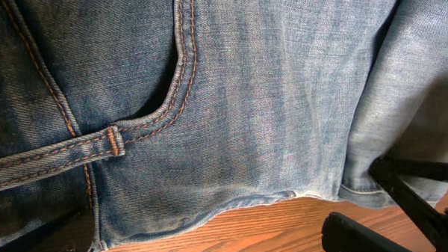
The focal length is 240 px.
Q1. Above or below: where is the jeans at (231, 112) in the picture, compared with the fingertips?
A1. above

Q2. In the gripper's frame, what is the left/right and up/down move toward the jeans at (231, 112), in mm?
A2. 13 mm right; 25 mm up

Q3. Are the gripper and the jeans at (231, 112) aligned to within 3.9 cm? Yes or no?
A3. yes

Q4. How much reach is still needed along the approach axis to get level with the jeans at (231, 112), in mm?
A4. roughly 53 mm

